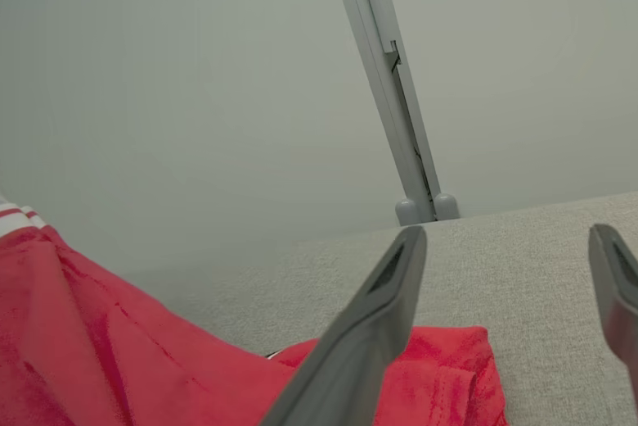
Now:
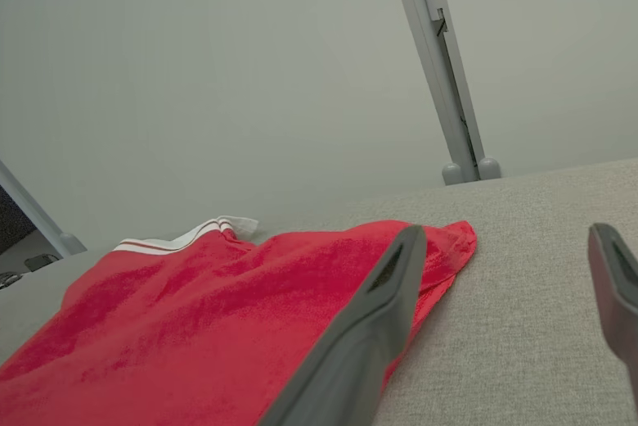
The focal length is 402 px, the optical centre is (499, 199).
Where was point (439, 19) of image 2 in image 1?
[392, 51]
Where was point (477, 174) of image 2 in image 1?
[433, 210]
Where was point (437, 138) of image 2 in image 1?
[389, 172]
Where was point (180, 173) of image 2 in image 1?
[100, 209]
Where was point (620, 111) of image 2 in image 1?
[577, 147]
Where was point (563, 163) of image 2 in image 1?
[521, 198]
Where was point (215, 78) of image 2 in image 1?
[144, 106]
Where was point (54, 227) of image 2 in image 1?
out of view
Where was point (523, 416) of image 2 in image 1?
out of view
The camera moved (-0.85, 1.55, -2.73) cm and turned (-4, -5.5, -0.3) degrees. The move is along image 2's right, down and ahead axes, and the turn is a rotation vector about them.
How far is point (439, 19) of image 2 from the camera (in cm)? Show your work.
Same point in image 1: (392, 51)
Lens distortion: small
Without the rotation = (392, 51) rotated by (4, 5.5, 0.3) degrees = (431, 21)
Shift in x = 431 - 439 = -8 px, too small to triangulate
Depth ≈ 63.8 cm
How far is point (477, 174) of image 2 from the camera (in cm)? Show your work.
Same point in image 1: (433, 210)
Lens distortion: small
Without the rotation = (433, 210) rotated by (4, 5.5, 0.3) degrees = (472, 182)
Shift in y = 182 - 174 = 8 px, too small to triangulate
Depth ≈ 77.4 cm
